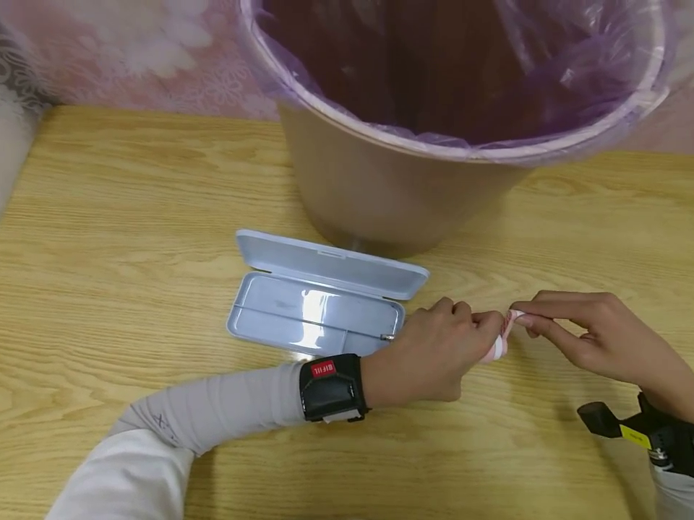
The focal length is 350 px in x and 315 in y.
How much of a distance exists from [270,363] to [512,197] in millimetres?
406

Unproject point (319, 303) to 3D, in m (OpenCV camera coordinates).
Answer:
(-0.034, 0.059, 0.420)

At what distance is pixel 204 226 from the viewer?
452mm

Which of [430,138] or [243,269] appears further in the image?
[243,269]

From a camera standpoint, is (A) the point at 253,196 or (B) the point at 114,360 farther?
(A) the point at 253,196

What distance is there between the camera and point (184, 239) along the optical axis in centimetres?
44.6

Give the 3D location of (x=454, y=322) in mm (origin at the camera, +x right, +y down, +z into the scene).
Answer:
(101, 65, 329)

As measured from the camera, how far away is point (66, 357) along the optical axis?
39.2cm

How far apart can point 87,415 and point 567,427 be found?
539 mm

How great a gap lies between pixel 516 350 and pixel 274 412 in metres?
0.303

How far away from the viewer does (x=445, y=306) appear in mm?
364

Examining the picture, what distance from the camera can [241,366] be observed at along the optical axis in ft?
1.309

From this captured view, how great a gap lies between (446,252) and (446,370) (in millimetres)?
202

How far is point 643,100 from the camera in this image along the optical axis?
0.631 feet

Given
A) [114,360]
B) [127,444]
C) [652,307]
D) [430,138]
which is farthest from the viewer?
[652,307]

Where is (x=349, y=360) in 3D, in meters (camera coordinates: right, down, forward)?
(0.002, 0.099, 0.308)

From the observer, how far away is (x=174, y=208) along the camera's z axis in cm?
45.8

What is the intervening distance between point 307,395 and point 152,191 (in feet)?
1.185

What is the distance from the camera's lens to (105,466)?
258 mm

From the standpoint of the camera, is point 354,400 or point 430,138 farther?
point 354,400

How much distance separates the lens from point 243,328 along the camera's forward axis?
40.8 centimetres

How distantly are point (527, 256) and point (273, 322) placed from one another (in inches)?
13.63

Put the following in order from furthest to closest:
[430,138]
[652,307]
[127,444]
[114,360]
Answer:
[652,307] → [114,360] → [127,444] → [430,138]
